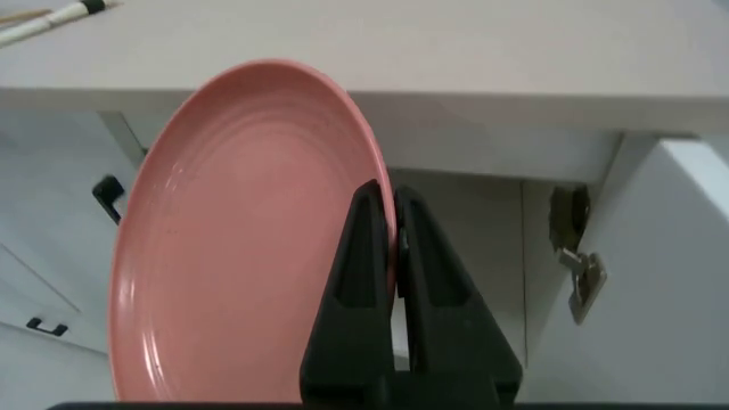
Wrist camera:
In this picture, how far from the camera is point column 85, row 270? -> 562 mm
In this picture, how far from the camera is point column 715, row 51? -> 169 mm
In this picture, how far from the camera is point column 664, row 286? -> 177 mm
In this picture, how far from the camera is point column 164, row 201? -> 180 mm
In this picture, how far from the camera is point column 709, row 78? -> 152 mm
